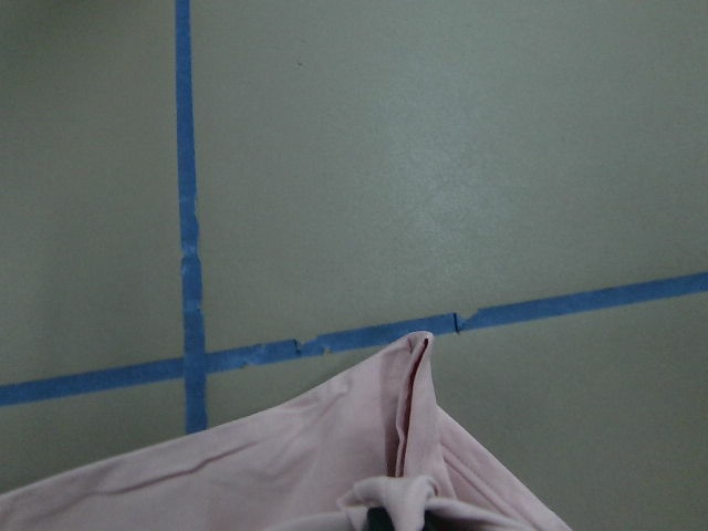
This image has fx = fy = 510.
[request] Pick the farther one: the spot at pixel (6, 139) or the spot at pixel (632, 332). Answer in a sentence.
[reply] That's the spot at pixel (6, 139).
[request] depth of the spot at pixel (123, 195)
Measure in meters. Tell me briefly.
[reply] 0.281 metres from the camera.
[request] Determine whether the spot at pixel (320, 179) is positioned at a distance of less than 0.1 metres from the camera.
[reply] No
